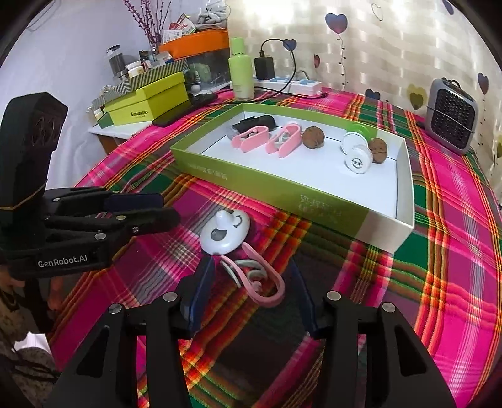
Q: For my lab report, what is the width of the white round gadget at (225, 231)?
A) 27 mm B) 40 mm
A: B
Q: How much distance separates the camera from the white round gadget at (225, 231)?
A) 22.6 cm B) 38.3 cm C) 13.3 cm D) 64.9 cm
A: C
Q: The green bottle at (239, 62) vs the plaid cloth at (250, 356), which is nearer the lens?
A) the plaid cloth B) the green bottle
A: A
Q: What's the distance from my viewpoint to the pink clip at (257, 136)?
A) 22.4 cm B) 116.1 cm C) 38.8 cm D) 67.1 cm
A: A
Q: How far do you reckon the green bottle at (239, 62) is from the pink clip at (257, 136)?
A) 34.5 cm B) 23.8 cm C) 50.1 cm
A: B
